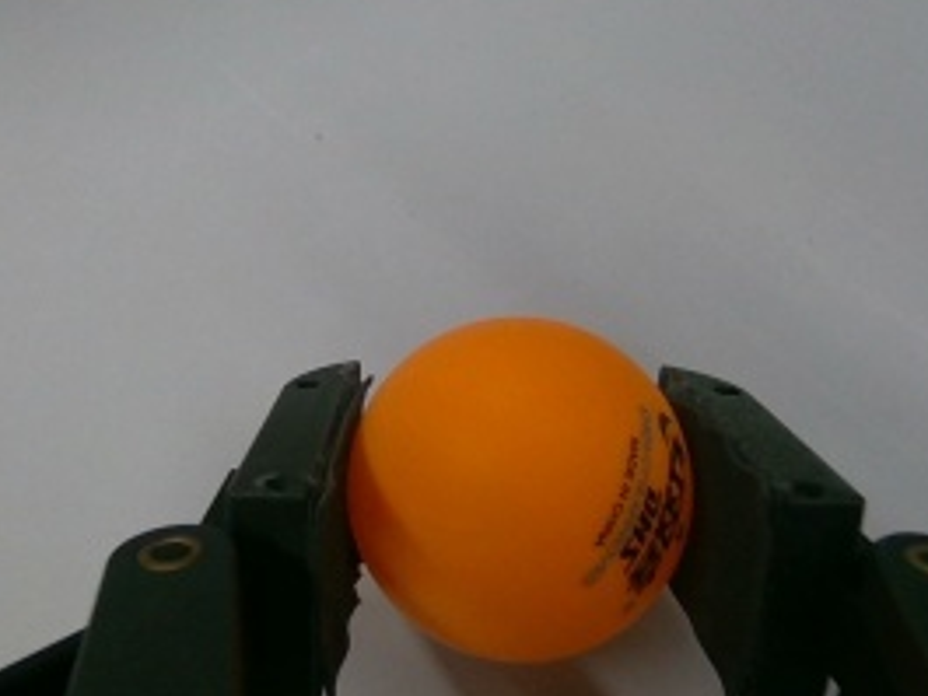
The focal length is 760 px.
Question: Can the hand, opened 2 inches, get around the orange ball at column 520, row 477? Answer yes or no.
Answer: Yes

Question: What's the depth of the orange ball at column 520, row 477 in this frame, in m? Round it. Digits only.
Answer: 0.06

